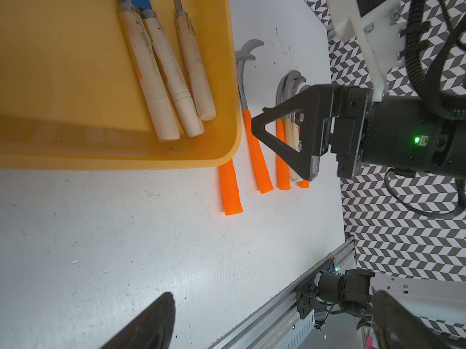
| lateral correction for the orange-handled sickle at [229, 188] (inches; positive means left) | +1.7 |
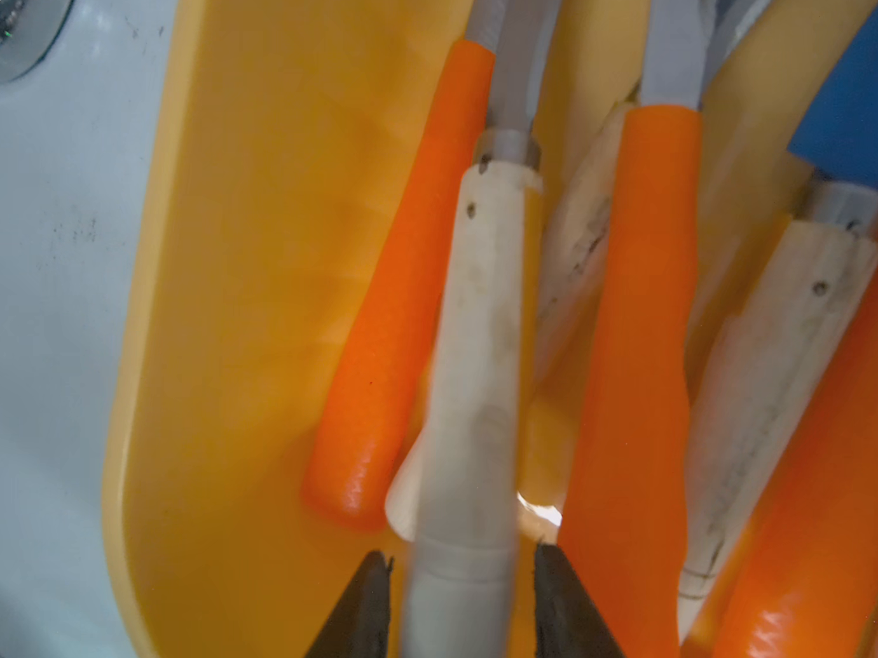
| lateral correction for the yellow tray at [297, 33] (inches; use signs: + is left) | +1.2 |
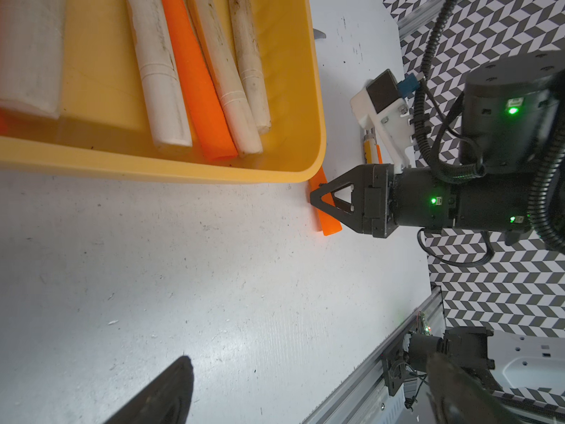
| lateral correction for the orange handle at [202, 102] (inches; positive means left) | +2.9 |
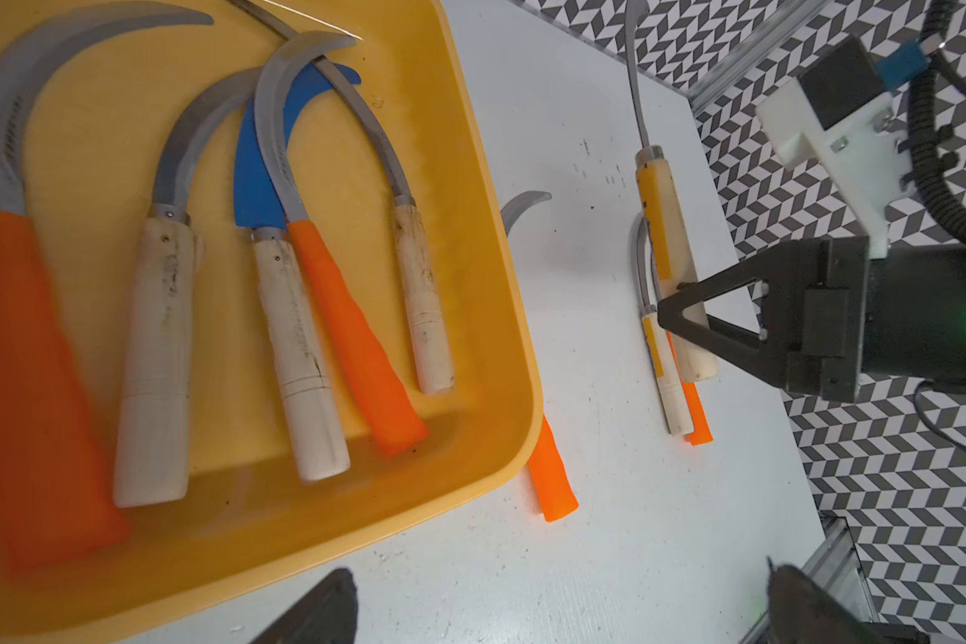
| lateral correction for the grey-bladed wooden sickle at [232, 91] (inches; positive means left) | +7.1 |
